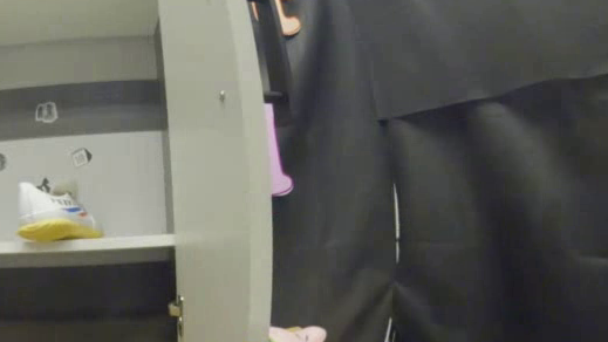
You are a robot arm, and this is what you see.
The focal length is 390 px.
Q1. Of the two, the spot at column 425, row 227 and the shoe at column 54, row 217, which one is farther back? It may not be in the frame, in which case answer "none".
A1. spot at column 425, row 227

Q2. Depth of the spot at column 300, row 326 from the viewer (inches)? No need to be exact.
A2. 41

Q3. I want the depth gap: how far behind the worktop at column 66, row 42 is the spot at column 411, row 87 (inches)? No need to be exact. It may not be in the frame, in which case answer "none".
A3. none

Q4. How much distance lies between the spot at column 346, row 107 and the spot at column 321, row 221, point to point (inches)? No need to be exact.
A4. 16

